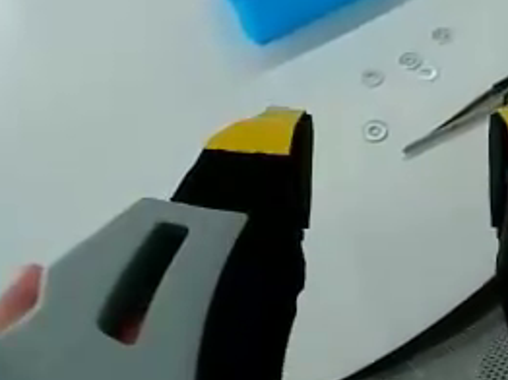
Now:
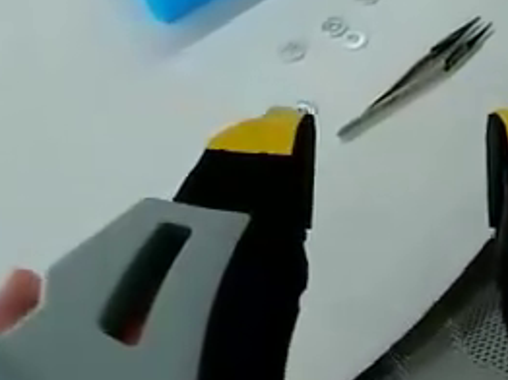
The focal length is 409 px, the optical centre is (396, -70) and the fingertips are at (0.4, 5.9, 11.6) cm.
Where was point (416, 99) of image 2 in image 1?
[475, 127]
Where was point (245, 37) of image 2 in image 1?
[329, 63]
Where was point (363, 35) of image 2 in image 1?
[435, 70]
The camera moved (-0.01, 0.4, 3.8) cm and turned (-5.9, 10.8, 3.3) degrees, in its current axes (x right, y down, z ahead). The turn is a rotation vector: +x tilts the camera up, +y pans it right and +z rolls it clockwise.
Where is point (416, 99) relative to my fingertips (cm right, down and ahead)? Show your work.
Same point in image 1: (475, 127)
Lens distortion: too large to triangulate
Depth: about 22.1 cm
Right of the camera: about 1.1 cm
Down from the camera: about 9.8 cm
Offset = (right, down, depth) - fingertips = (1.1, 9.8, 22.1) - (0.4, 5.9, 11.6) = (0.7, 3.9, 10.5) cm
Would the fingertips close on that exact spot? no
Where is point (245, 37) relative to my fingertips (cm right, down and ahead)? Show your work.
Same point in image 1: (329, 63)
Lens distortion: too large to triangulate
Depth: about 25.4 cm
Right of the camera: about -10.1 cm
Down from the camera: about 7.2 cm
Offset = (right, down, depth) - fingertips = (-10.1, 7.2, 25.4) - (0.4, 5.9, 11.6) = (-10.5, 1.3, 13.8) cm
Would the fingertips close on that exact spot? no
